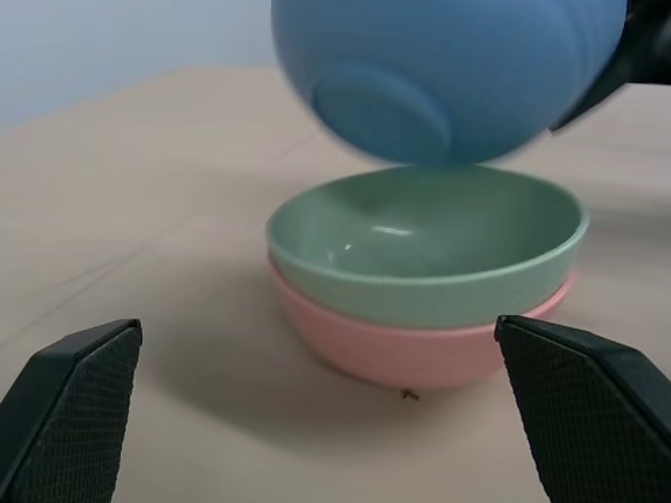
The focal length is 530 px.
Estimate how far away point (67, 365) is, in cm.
7.1
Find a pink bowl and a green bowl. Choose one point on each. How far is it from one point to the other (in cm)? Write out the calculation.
Pink bowl: at (407, 360), depth ~ 21.1 cm
Green bowl: at (397, 247), depth ~ 28.9 cm
Offset in the image plane ~ 5.3 cm
Depth offset = 28.9 - 21.1 = 7.8 cm
Straight-line distance = sqrt(offset in the image plane**2 + depth offset**2) = sqrt(5.3**2 + 7.8**2) = 9.4 cm
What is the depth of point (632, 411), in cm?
6.6
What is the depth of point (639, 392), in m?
0.065
